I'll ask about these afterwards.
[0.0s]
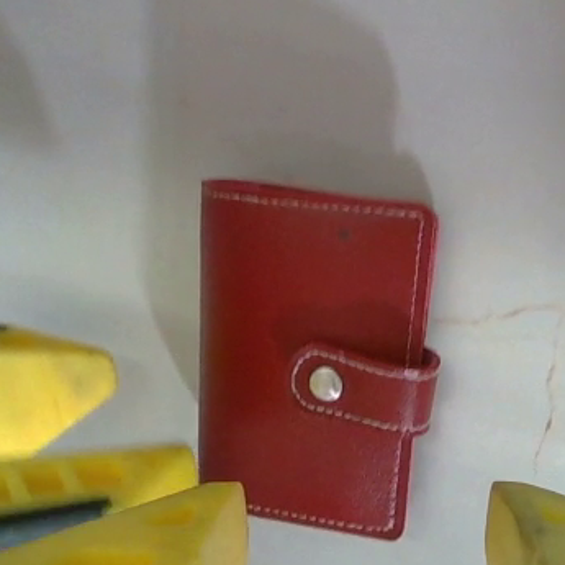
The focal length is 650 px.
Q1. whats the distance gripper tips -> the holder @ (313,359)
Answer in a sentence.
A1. The straight-line distance between the gripper tips and the holder @ (313,359) is 90 millimeters.

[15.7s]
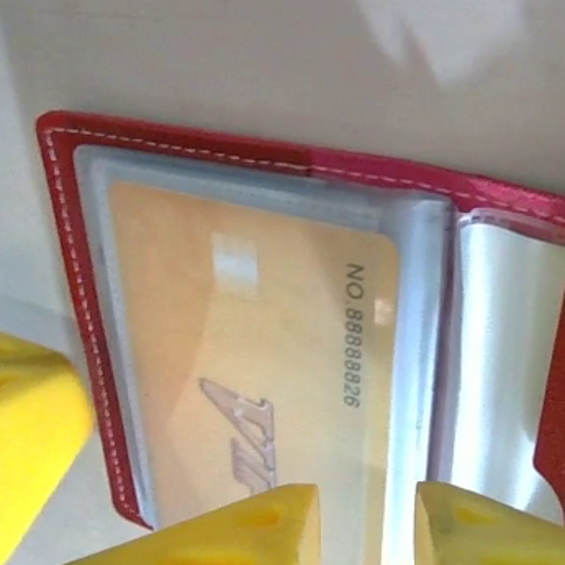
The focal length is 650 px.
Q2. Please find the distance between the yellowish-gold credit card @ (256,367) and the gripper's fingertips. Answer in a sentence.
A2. Measured from the fingertips, the yellowish-gold credit card @ (256,367) is 32 millimeters away.

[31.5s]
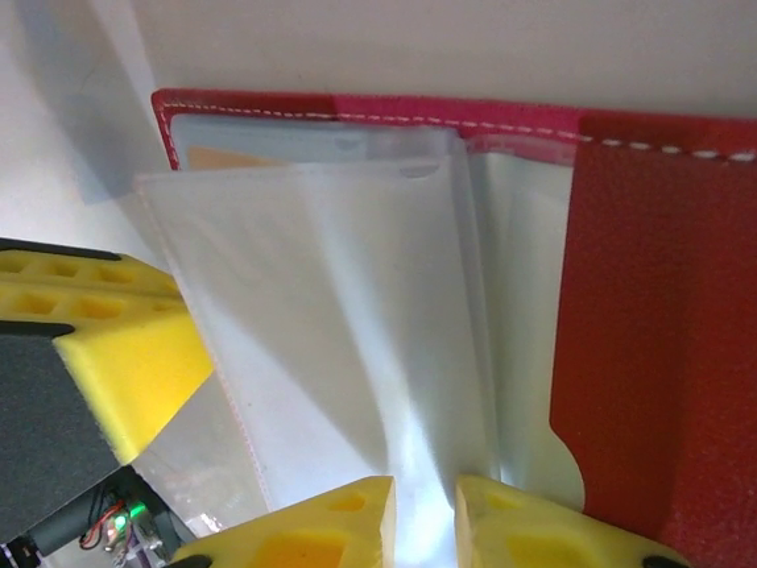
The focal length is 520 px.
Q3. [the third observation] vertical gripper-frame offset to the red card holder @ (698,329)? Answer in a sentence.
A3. The vertical component of the red card holder @ (698,329)'s offset from the gripper axis, in the wrist image, is 46 millimeters up.

